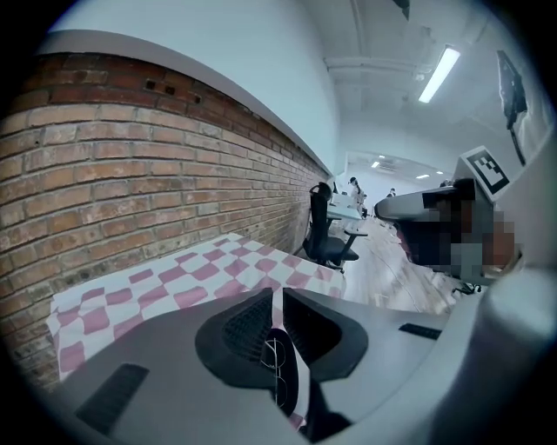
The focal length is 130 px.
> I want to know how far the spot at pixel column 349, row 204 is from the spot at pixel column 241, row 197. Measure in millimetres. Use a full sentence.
From the spot at pixel column 349, row 204 to the spot at pixel column 241, row 197 it is 3349 mm.
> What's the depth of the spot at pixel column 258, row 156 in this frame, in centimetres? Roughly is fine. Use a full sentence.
The spot at pixel column 258, row 156 is at a depth of 75 cm.
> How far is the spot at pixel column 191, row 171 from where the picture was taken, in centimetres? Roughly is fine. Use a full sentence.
In camera coordinates, the spot at pixel column 191, row 171 has a depth of 44 cm.
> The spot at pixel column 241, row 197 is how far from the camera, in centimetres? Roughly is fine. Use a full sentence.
Seen from the camera, the spot at pixel column 241, row 197 lies at a depth of 73 cm.
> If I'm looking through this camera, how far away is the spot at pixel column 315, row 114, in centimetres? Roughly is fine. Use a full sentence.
From the viewpoint of this photo, the spot at pixel column 315, row 114 is 103 cm away.
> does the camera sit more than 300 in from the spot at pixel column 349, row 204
Nope.
